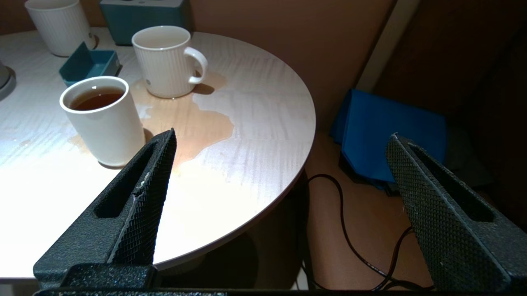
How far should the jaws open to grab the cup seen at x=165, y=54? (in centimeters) 9.9 centimeters
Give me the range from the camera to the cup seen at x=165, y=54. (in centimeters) 40.7 centimeters
